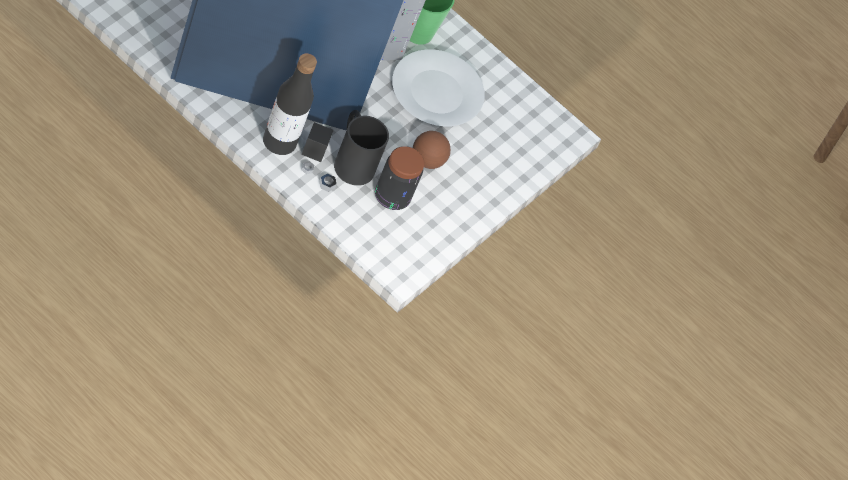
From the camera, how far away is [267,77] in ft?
15.243

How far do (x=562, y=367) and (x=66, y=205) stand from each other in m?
1.031

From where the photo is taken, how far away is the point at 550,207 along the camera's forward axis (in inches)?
220.82

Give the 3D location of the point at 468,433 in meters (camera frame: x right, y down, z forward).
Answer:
(0.086, 0.375, 5.254)

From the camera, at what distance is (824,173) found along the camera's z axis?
230.08 inches

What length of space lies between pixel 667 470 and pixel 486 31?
42.93 inches

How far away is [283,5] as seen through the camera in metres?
4.489

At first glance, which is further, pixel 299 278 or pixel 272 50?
pixel 299 278

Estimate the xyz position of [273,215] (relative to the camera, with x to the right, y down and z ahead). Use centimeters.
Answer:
(-30.1, -4.9, 542.5)

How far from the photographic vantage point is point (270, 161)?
4.651 m

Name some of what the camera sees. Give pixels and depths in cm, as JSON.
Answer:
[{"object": "mug", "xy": [361, 149], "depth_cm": 458.4}, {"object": "ball", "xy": [433, 148], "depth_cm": 467.6}]

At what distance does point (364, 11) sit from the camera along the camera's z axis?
446.8 cm

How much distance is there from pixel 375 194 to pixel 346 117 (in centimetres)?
15.0

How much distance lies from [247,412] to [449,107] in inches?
30.09

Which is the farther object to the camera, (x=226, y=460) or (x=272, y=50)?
(x=226, y=460)

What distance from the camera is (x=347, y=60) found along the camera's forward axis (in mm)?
4576

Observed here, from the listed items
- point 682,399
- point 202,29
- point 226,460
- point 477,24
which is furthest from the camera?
point 477,24

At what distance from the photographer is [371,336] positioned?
5323mm
